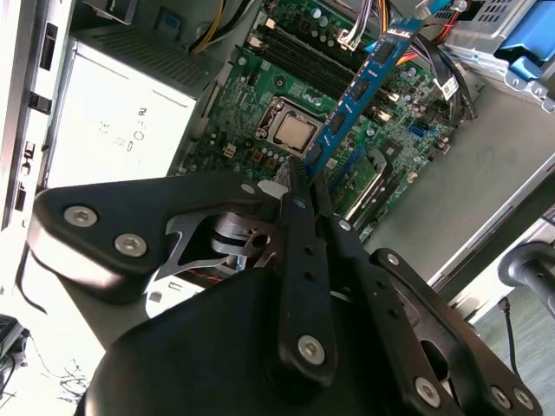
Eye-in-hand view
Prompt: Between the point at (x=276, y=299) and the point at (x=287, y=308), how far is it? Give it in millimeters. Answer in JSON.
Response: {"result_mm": 7}

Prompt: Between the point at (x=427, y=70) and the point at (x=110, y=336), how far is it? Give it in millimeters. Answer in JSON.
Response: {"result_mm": 373}

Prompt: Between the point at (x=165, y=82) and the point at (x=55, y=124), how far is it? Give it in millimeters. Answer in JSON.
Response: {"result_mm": 81}

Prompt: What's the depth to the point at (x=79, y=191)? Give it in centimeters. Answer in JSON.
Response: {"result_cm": 8.1}

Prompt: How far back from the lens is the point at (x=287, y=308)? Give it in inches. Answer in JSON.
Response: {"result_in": 2.8}

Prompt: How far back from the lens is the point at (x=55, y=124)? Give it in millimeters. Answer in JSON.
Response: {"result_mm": 227}

